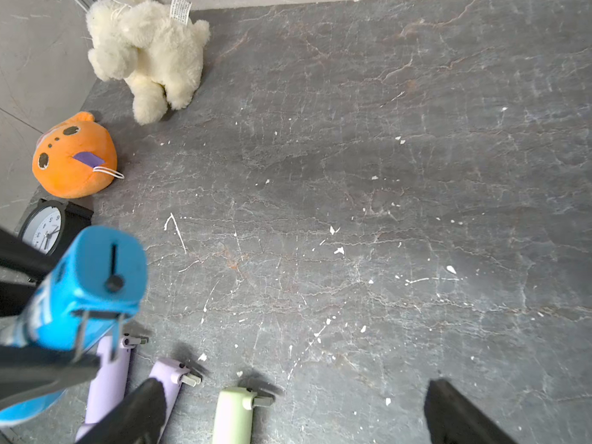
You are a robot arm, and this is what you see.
(1) Of point (65,271) and point (430,283), which has the smaller depth? Format: JSON
Solution: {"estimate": "point (65,271)"}
(2) Is point (179,155) nearer to the camera than point (17,177), or the other way round? Format: JSON
Solution: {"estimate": "point (179,155)"}
(3) Which is at a greater distance from the camera, point (476,187) or point (243,211)? Format: JSON
Solution: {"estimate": "point (243,211)"}
(4) how far away is point (361,271) from the camera in this shot
Answer in centimeters. Format: JSON
Solution: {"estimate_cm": 30.2}
(5) Not the pixel distance, the real one: how far is point (179,155) from point (65,271)? Answer in centimeters. Format: JSON
Solution: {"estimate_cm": 36.1}
